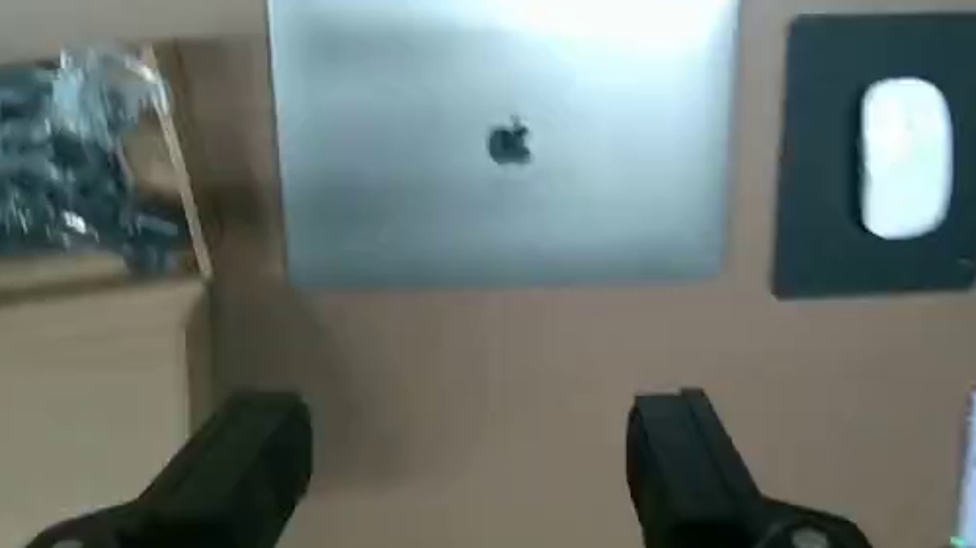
The depth of the white mouse at column 904, row 156 is 51.5 cm.
The actual length of the white mouse at column 904, row 156 is close to 11.3 cm.
For the white mouse at column 904, row 156, the width is 6.2 cm.
The camera depth at the laptop at column 504, row 133 is 51.2 cm.
